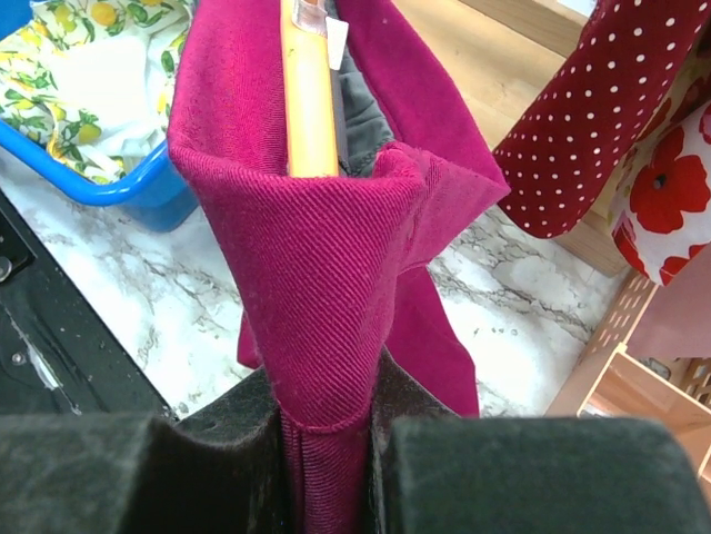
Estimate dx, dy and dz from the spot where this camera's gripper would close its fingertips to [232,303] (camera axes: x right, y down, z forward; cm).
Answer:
(-11.5, 1.6, 32.2)

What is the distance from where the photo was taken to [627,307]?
413 millimetres

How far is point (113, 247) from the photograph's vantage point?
0.500 metres

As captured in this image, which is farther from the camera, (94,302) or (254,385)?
(94,302)

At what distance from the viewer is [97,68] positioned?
1.472ft

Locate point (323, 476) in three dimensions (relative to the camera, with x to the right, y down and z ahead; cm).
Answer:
(-0.5, 3.6, 8.3)

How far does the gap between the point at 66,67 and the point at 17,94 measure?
49mm

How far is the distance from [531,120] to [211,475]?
0.962 ft

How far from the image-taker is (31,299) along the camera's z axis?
478 mm

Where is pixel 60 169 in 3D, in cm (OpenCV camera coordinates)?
(-23.7, -7.8, 38.6)

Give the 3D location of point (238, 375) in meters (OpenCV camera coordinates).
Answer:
(-0.108, 0.100, 0.443)

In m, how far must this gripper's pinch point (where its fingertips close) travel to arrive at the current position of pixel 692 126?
0.242

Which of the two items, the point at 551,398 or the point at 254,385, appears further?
the point at 551,398

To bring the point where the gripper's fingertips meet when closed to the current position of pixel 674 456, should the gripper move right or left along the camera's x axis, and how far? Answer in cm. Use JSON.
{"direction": "right", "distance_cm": 2.6}

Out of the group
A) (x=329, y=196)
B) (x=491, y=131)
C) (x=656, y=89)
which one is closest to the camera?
(x=329, y=196)

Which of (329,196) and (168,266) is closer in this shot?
(329,196)

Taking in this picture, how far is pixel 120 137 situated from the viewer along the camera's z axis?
434 millimetres

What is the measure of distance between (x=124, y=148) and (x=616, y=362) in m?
0.451

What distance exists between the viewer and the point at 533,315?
459 mm

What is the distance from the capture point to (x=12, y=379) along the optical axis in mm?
444

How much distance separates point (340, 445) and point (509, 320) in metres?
0.405

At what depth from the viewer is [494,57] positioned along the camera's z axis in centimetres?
58.6

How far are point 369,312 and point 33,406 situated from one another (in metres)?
0.478

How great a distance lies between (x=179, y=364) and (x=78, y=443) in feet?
1.464

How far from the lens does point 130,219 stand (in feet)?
1.680

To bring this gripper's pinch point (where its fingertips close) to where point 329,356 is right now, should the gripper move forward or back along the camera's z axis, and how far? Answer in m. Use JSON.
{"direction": "back", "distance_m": 0.074}

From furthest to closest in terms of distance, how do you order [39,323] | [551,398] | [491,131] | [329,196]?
[491,131] > [39,323] > [551,398] > [329,196]
